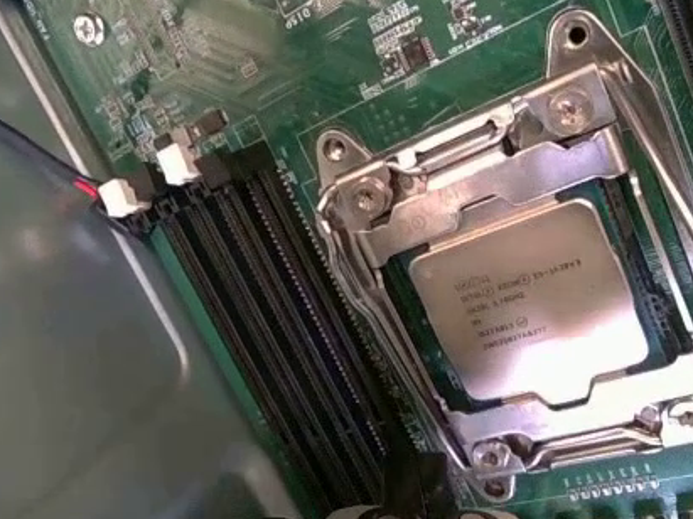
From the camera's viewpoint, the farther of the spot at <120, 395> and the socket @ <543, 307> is the spot at <120, 395>.
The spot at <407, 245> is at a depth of 0.15 m.
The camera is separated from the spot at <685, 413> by 0.14 m.
